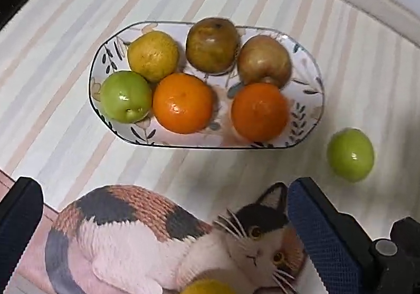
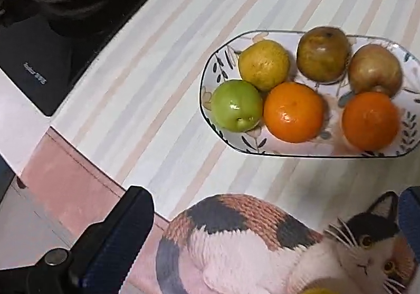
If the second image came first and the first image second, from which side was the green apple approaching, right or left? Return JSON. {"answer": "right"}
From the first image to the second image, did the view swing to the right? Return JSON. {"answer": "no"}
